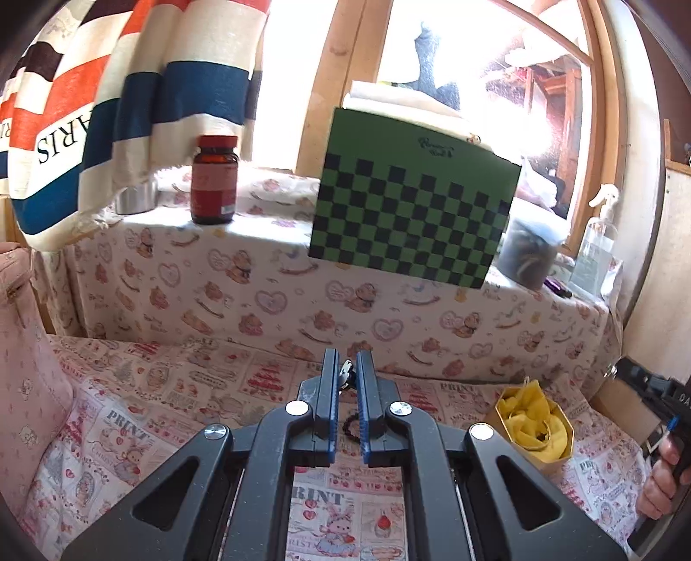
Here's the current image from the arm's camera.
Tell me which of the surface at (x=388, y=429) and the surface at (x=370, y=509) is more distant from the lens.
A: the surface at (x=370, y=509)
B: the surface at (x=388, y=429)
A

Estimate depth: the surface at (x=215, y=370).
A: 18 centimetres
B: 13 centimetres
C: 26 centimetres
C

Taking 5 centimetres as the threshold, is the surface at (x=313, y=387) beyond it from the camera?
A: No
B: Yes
B

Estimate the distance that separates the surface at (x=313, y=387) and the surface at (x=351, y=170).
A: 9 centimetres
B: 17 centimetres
B

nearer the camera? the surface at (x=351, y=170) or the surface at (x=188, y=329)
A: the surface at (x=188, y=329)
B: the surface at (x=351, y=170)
B

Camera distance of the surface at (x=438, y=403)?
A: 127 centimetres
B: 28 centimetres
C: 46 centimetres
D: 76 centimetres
B

